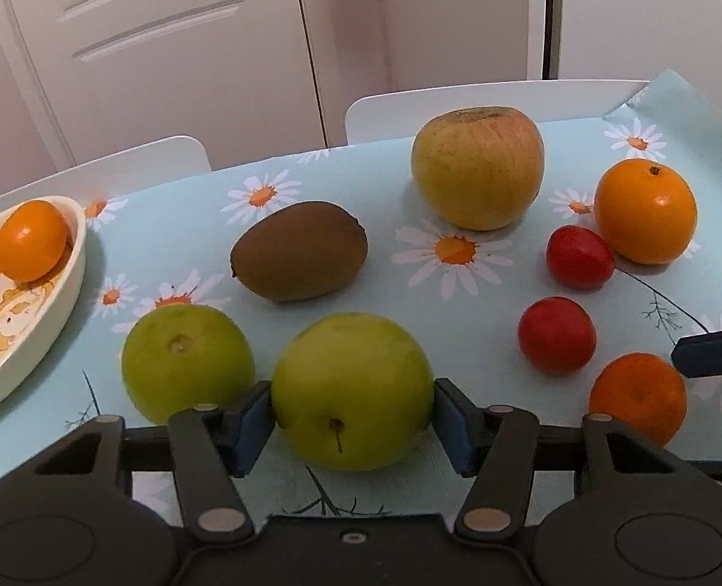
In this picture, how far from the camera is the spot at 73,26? Approx. 822 mm
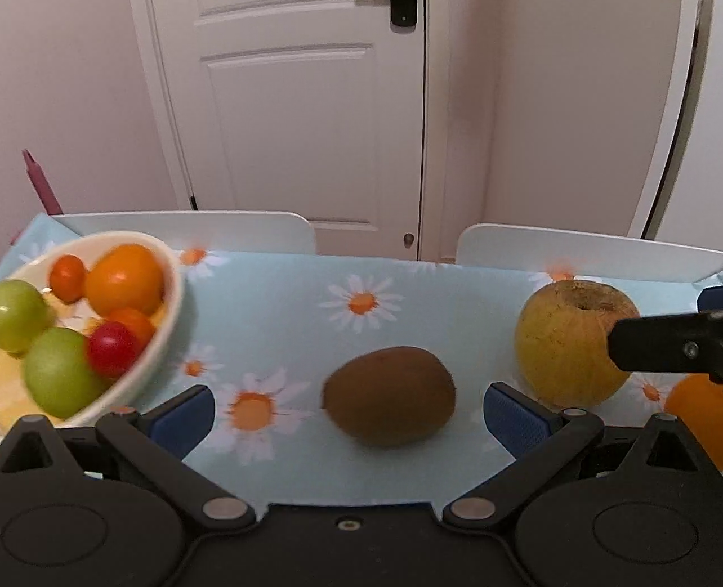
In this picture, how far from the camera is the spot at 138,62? Approx. 962 mm
